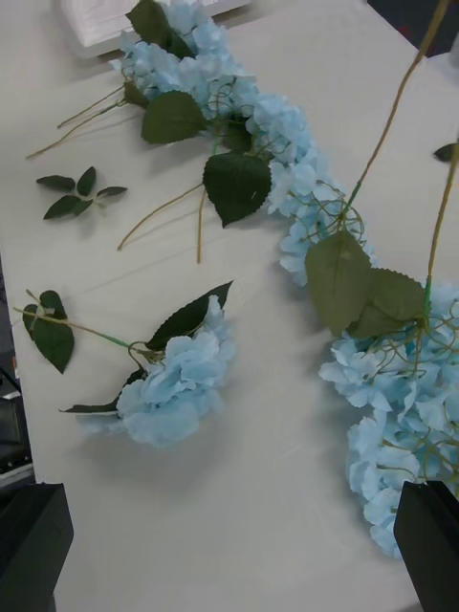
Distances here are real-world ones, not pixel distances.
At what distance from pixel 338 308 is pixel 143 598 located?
337mm

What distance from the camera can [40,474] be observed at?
404 mm

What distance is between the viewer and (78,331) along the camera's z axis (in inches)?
18.50

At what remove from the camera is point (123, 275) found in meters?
0.495

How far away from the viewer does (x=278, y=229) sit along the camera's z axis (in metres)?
0.496

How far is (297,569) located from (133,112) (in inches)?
26.61

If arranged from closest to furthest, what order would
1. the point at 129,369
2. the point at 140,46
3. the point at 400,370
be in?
the point at 400,370, the point at 129,369, the point at 140,46

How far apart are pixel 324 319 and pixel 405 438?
13.1 cm

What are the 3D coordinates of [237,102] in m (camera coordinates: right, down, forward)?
(0.018, -0.282, 0.515)

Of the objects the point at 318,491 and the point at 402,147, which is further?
the point at 402,147

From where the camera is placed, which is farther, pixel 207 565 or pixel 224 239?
pixel 224 239

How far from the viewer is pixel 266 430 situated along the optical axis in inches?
15.55

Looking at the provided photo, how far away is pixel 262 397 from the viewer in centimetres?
40.9

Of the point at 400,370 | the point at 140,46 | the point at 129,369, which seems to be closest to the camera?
the point at 400,370

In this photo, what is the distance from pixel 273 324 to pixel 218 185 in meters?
0.192

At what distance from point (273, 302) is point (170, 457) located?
0.209 metres

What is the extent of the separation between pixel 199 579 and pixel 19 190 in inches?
22.89

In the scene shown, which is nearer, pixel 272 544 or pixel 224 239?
pixel 272 544

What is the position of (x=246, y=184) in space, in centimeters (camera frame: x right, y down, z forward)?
(2.7, -15.5, 47.3)

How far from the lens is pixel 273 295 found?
0.458 metres

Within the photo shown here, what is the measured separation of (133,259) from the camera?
1.654 ft

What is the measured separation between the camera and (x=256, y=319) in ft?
1.468

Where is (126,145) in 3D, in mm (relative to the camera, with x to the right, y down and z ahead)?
(-156, -258, 597)
